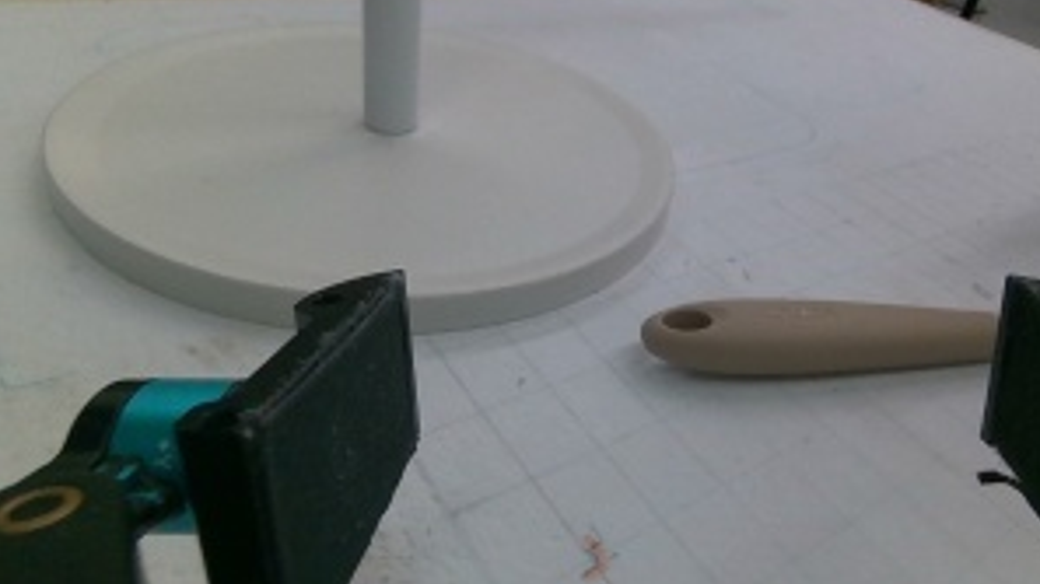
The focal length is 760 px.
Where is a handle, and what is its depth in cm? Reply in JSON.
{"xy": [716, 337], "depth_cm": 20.4}
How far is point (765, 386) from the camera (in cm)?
21.4
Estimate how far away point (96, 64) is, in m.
0.300
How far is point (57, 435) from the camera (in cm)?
16.1
